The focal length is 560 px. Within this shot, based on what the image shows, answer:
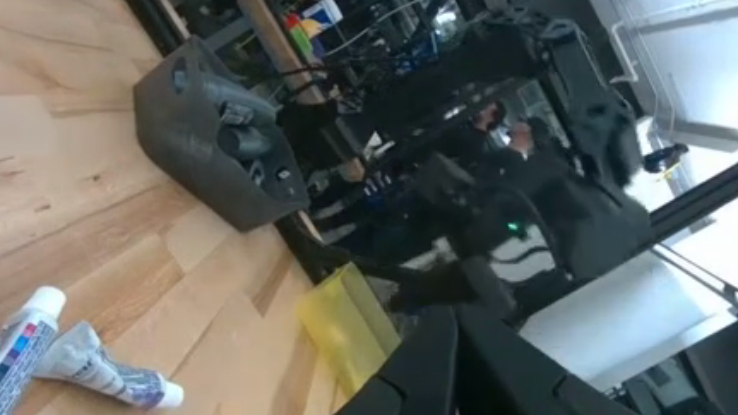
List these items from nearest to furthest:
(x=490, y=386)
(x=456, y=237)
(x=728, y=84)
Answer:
(x=490, y=386) → (x=456, y=237) → (x=728, y=84)

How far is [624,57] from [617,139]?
4.93m

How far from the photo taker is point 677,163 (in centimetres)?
473.0

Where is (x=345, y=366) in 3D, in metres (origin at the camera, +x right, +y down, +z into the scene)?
(-0.029, 0.195, 0.680)

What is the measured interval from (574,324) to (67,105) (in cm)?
456.5

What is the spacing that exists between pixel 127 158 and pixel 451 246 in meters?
0.30

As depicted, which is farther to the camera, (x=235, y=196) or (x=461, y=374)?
(x=235, y=196)

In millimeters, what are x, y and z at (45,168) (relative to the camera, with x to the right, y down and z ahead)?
(-222, -26, 396)

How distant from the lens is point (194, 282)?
497 mm

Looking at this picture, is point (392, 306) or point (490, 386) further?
point (392, 306)

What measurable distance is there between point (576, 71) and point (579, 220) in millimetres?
220

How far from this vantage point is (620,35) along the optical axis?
4728 mm

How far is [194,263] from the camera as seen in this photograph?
518 mm

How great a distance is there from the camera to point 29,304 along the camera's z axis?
29.0 cm

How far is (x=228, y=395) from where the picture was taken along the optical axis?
0.45 metres

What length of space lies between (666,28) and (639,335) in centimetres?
248.2

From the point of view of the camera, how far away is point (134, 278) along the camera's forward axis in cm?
41.8

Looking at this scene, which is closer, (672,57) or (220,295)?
(220,295)

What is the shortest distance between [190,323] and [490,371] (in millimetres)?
416

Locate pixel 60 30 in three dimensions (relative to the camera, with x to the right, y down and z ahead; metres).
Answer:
(-0.283, -0.163, 0.532)

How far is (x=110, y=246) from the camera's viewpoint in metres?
0.41

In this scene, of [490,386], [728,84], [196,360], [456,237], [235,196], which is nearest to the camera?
[490,386]

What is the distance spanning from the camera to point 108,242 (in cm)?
41.4
